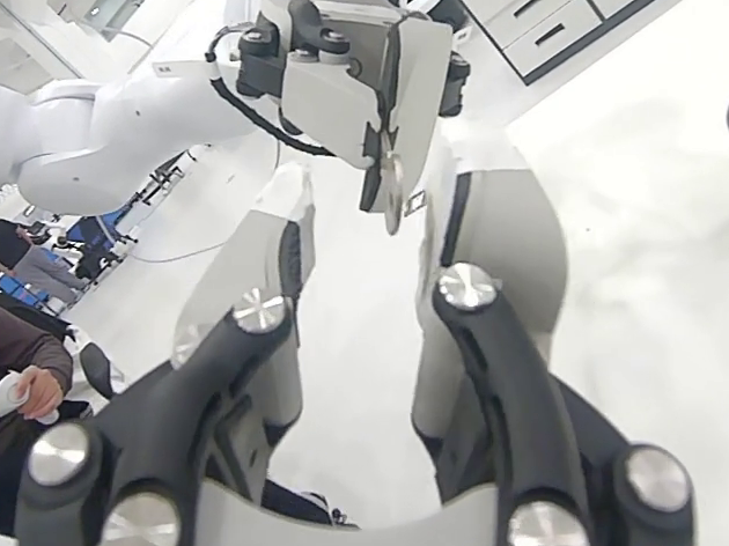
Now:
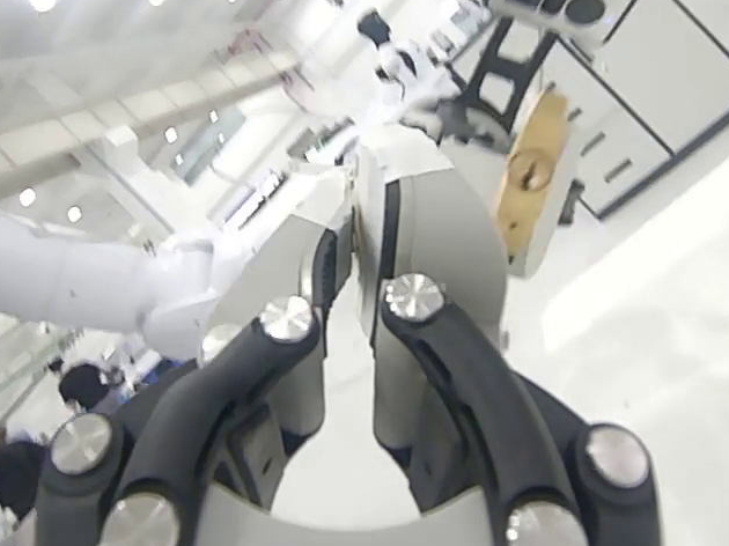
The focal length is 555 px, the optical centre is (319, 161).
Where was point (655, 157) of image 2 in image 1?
[587, 23]
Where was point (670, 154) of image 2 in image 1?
[601, 20]
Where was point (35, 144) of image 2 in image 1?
out of view
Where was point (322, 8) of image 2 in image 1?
out of view
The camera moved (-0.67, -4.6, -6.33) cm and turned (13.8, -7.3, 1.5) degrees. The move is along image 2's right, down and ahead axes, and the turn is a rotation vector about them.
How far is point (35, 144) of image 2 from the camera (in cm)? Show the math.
Same point in image 1: out of view, so can't triangulate
Estimated depth: about 490.9 cm
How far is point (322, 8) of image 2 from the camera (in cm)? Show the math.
Same point in image 1: out of view, so can't triangulate
Estimated depth: about 574.6 cm
